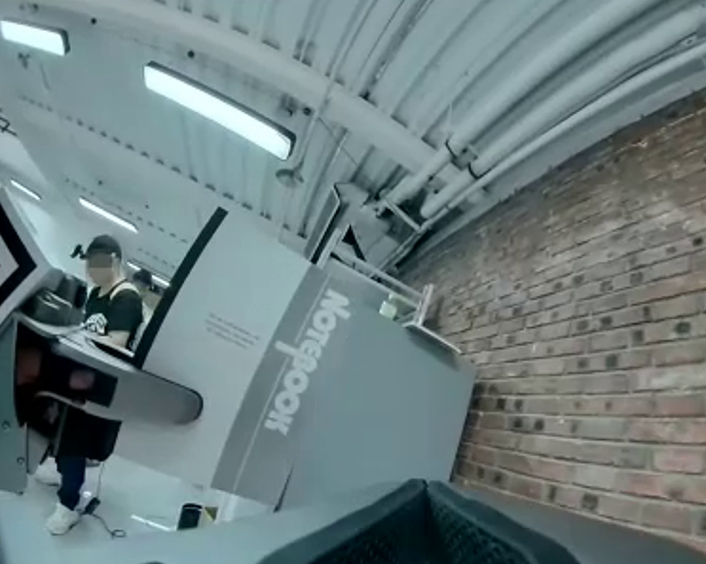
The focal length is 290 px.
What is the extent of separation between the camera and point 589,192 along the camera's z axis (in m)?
0.857

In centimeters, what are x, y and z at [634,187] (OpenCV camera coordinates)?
(88.8, -37.2, 66.0)

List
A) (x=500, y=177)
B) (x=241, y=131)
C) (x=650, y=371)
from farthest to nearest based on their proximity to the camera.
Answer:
(x=241, y=131) → (x=500, y=177) → (x=650, y=371)

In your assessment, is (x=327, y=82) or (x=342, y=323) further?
(x=327, y=82)

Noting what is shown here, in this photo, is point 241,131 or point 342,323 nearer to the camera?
point 342,323

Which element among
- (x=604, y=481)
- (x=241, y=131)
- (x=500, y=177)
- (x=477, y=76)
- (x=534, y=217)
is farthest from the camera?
(x=241, y=131)

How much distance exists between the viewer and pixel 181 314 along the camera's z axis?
0.647ft

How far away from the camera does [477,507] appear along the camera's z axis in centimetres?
6.7

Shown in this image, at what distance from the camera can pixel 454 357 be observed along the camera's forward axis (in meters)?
0.837

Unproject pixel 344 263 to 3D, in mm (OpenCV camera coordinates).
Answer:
(-43, -95, 1460)

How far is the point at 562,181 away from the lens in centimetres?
104.4

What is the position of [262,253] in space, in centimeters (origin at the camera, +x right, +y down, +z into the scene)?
(-7.0, -2.3, 23.1)

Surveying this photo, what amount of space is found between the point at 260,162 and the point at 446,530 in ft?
9.607

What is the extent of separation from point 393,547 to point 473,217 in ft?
6.094

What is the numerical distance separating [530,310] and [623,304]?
1.104ft

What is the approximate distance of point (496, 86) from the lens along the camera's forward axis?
1.313m

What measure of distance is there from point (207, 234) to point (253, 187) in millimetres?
3054

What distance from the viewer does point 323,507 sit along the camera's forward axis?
0.075 metres

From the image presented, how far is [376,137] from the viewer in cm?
175.6

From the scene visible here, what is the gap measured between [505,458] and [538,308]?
510mm

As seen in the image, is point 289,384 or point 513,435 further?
point 513,435

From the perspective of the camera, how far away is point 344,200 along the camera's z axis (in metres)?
2.204

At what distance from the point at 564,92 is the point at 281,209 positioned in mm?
2720
